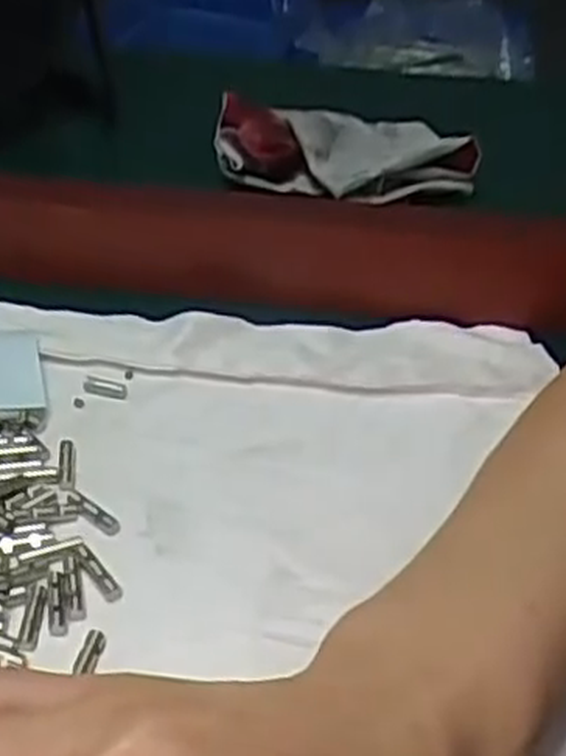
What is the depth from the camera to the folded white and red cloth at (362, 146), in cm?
49.1
